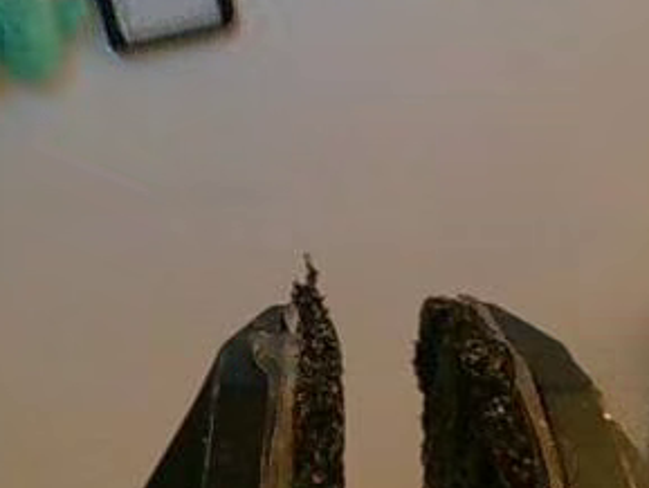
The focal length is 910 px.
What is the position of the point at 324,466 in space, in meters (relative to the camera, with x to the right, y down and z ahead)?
(0.000, 0.019, 0.080)

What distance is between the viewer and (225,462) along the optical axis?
0.256 ft

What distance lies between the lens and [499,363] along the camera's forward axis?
91 millimetres

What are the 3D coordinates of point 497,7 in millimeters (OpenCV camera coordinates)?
(89, -122, 470)

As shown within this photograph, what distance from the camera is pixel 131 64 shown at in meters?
0.452

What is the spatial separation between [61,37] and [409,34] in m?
0.175

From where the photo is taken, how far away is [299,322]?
0.092 meters

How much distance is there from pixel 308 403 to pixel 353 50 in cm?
40.1

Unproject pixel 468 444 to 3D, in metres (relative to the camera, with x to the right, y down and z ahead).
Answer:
(0.014, 0.019, 0.089)

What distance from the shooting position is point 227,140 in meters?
0.476

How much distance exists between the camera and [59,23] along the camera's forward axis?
1.408ft

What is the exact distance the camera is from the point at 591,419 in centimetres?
8.5

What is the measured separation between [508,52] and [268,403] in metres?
0.426

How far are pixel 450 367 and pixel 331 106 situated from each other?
0.390m

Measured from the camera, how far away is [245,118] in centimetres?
47.2

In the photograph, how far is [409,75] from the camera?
47.7 cm
